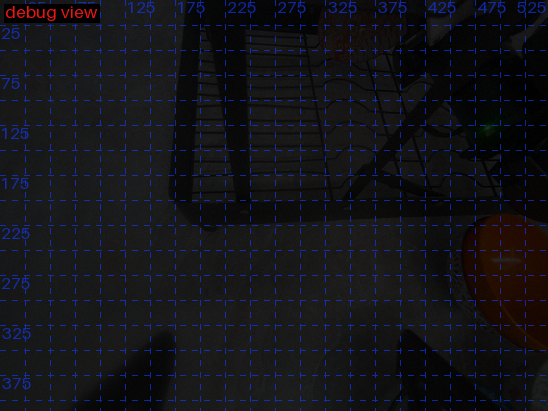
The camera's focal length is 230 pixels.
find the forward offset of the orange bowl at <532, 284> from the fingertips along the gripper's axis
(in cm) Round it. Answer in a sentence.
The remaining forward travel before the fingers are even with the orange bowl at <532, 284> is 11 centimetres.

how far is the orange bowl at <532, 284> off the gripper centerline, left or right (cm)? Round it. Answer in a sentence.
Measured sideways from the fingers, the position of the orange bowl at <532, 284> is 25 centimetres to the right.

